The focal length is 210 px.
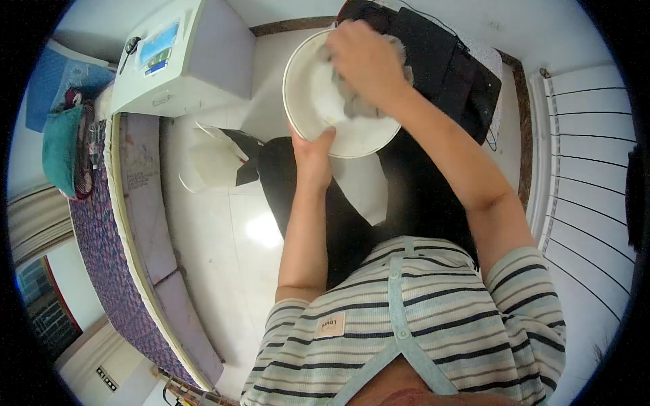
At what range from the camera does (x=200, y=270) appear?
0.988 metres

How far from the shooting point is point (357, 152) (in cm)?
31.7

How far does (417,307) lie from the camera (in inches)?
7.02

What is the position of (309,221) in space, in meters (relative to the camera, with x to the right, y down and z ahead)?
(-0.027, 0.036, 0.329)

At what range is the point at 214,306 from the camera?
104.5 centimetres

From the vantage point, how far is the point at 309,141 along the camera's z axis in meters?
0.278

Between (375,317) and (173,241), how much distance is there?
1145 mm

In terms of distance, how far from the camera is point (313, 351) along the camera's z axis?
0.605 ft

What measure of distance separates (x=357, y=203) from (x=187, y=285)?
1.115 m

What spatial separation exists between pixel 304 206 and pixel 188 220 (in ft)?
2.985

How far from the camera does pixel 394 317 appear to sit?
0.602ft

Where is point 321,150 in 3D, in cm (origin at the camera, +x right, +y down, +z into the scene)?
(-0.7, -6.7, 28.2)

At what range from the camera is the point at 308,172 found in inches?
11.45

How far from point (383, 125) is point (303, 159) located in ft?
0.473

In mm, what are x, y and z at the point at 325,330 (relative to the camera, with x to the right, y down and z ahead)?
(-1, 149, 203)

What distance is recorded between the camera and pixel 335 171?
815 mm
